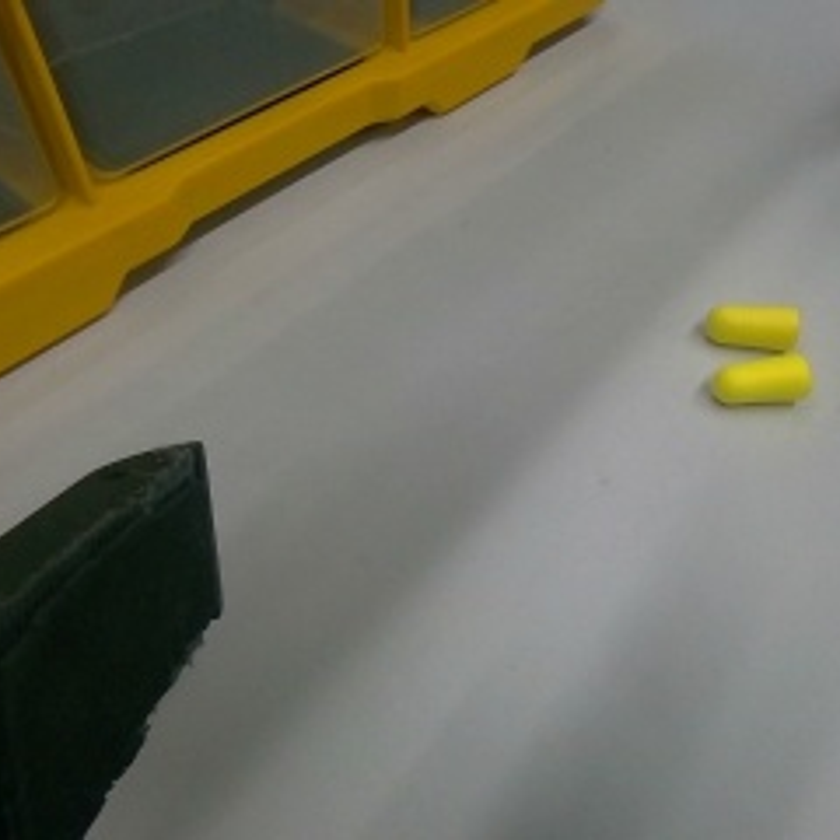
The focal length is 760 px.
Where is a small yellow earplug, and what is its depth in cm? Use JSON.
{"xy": [768, 379], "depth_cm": 19.8}
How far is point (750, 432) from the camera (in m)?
0.201
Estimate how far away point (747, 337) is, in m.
0.213
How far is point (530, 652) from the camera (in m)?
0.157
